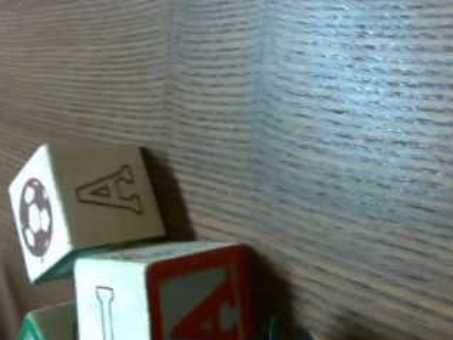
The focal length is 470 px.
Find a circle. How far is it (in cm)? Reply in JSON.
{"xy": [35, 213], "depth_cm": 12.3}
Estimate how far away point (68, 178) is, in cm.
11.9
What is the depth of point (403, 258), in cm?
8.9
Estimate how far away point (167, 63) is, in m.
0.134
